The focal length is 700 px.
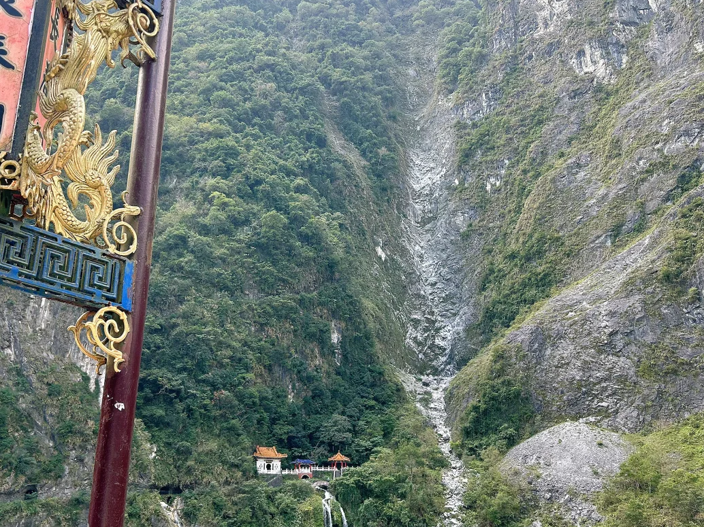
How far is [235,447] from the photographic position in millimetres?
26244

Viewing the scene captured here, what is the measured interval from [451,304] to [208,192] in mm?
16292

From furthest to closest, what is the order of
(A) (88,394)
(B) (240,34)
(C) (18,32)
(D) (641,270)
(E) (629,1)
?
(B) (240,34)
(E) (629,1)
(D) (641,270)
(A) (88,394)
(C) (18,32)

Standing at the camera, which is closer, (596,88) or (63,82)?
(63,82)

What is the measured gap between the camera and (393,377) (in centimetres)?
3500

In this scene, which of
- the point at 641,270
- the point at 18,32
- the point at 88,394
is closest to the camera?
the point at 18,32

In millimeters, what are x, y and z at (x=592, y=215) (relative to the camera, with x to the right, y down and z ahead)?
(12027, -2385, 35859)

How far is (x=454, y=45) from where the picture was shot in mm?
56622

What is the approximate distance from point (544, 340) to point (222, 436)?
13986 mm

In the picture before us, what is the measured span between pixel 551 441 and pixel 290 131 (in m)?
27.4

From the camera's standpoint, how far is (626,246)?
3268cm

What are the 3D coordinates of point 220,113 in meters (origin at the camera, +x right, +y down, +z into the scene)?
(-8.03, -9.16, 42.60)

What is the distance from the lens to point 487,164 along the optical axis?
150 ft

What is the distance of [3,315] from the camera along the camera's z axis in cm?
2479

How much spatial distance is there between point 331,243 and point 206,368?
37.7 ft

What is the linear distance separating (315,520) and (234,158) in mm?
22120

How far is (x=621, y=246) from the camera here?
33.1 m

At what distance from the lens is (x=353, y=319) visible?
117ft

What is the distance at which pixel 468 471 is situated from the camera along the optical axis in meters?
27.0

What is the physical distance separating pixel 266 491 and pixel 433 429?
33.2ft

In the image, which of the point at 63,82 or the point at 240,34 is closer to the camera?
the point at 63,82

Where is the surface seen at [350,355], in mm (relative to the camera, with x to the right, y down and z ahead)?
(-104, 4594, 34796)

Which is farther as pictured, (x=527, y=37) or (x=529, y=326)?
(x=527, y=37)
